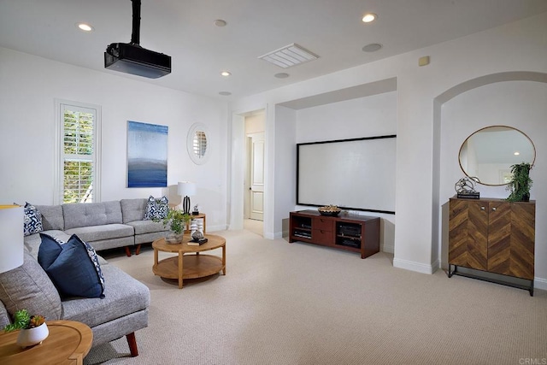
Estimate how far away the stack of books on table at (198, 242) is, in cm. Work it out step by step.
Edges: (187, 244), (207, 240)
Actual span ≈ 25.6 cm
Span in pixels = √((207 - 187)² + (244 - 240)²) = 20 px
Focal length ≈ 300 px
Distance = focal length · actual span / span in pixels = 300 · 25.6 / 20 = 384.0 cm
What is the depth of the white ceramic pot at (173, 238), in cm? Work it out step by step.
Edges: (165, 237), (183, 237)
Actual span ≈ 22.5 cm
Span in pixels = 183 - 165 = 18 px
Distance = focal length · actual span / span in pixels = 300 · 22.5 / 18 = 375.0 cm
